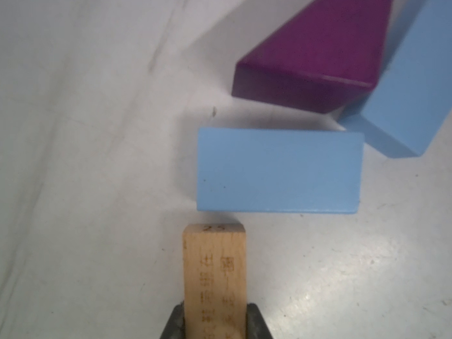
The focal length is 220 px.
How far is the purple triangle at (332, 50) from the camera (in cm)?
6.0
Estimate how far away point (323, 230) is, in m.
0.092
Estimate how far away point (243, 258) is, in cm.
7.7
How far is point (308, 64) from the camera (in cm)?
6.1
